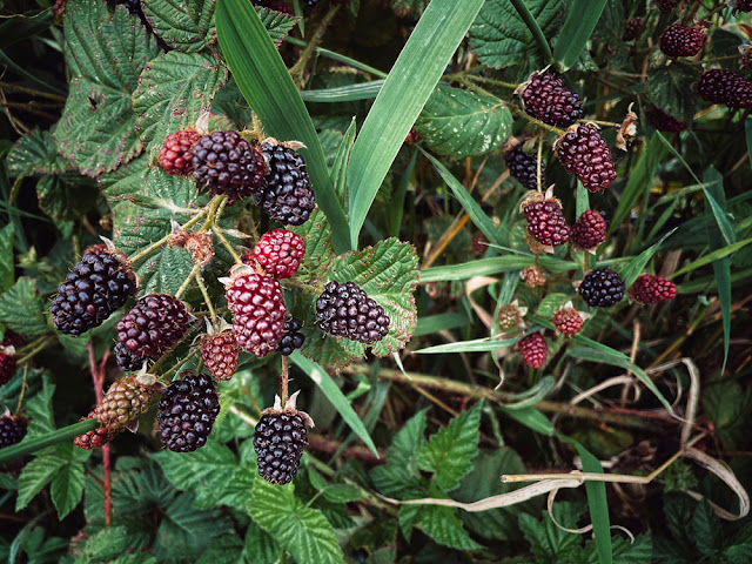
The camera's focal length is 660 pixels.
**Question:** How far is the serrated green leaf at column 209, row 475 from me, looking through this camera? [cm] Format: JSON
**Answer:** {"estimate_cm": 22.5}

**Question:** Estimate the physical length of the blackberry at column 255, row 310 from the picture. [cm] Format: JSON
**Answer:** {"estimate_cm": 2.0}

